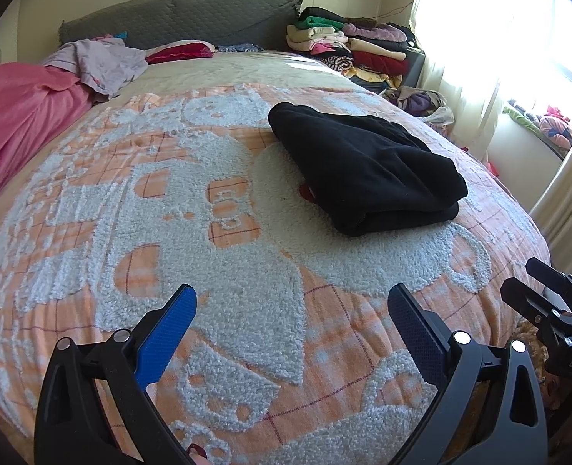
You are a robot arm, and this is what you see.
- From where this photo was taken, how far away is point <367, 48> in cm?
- The camera sees point <367, 48> at a depth of 126.7 centimetres.
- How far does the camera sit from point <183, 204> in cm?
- The camera is separated from point <183, 204> by 22.8 centimetres.
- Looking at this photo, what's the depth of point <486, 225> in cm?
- Point <486, 225> sits 26.5 centimetres from the camera.
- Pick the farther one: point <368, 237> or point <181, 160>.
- Between point <181, 160> and point <368, 237>, the one that lies farther from the camera is point <181, 160>.
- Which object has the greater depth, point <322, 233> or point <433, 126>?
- Depth comparison of point <322, 233> and point <433, 126>: the farther is point <433, 126>.
